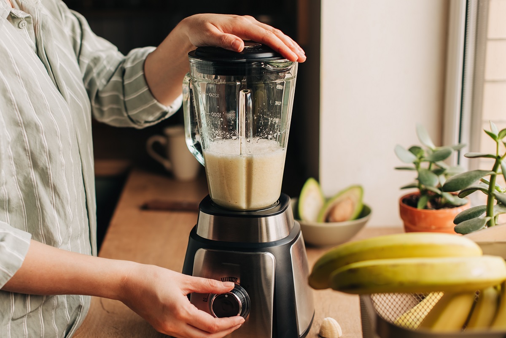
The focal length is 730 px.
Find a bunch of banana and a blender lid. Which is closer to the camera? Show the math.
Bunch of banana: pixel (402, 262), depth ~ 77.0 cm
Blender lid: pixel (235, 56), depth ~ 94.7 cm
Comparison: 77.0 < 94.7
Answer: bunch of banana
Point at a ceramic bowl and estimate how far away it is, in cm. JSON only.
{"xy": [330, 228], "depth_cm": 131.7}
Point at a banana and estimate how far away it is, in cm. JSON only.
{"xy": [390, 250], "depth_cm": 80.7}
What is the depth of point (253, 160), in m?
1.00
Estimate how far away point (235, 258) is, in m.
0.97
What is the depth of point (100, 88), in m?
1.27
